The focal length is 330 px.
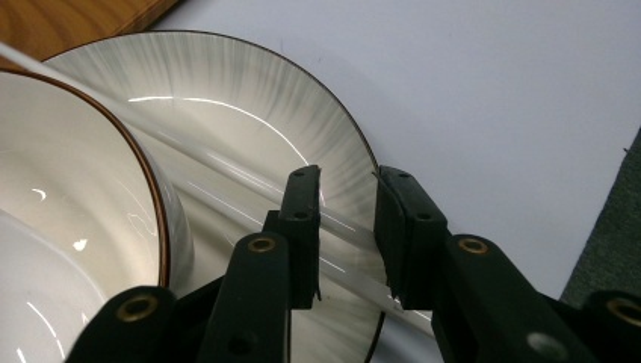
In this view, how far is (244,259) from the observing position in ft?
0.217

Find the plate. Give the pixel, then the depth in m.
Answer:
(250, 97), 0.151 m

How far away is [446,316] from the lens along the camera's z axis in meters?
0.070

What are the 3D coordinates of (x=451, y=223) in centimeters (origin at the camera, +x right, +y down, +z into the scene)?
(6.1, 1.9, 15.2)

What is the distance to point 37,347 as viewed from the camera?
0.107 metres

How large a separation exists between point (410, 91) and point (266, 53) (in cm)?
7.8

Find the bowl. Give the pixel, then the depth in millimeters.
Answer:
(61, 188), 116 millimeters

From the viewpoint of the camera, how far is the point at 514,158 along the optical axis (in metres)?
0.164

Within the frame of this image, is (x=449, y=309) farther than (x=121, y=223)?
No

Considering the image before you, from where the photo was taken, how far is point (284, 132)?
0.486ft

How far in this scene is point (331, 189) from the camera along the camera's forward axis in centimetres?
13.8

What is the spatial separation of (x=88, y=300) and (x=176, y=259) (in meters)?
0.068

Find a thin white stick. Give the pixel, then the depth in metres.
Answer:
(227, 171), 0.148 metres

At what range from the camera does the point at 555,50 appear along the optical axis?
0.187 meters

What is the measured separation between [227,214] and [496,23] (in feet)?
0.611

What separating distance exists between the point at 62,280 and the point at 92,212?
0.083 feet

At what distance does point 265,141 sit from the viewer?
0.150 m

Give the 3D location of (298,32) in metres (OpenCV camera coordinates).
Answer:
(-0.012, -0.084, 0.185)

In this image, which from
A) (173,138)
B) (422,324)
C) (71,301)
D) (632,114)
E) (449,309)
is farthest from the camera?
(632,114)
